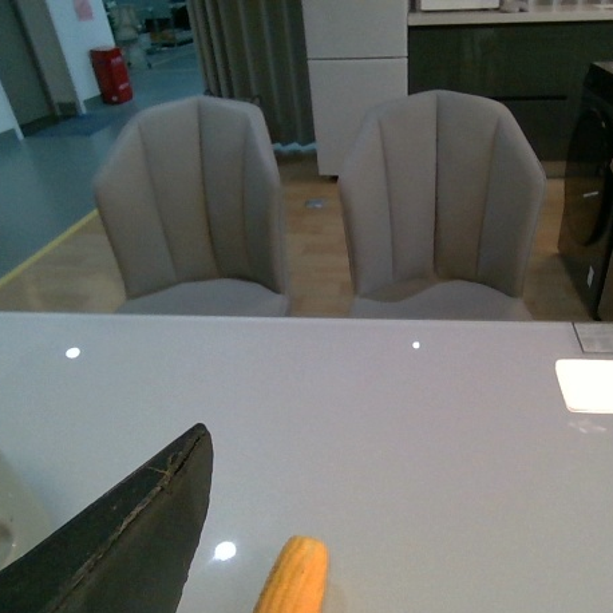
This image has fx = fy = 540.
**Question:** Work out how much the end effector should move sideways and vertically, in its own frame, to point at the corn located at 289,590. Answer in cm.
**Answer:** You'd move 7.8 centimetres to the left and 28.4 centimetres down.

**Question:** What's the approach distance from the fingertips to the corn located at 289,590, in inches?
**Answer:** Looks like 6.2 inches.

